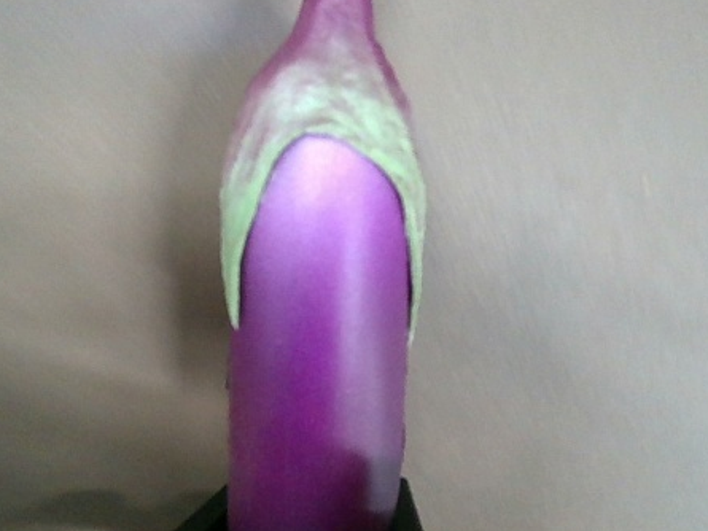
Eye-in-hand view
the eggplant seen at <317, 442> camera range:
10.9 cm
Euclidean distance point <557, 339> to point <88, 342>:
11.8 cm
point <435, 3> z distance from camera:
13.5 cm
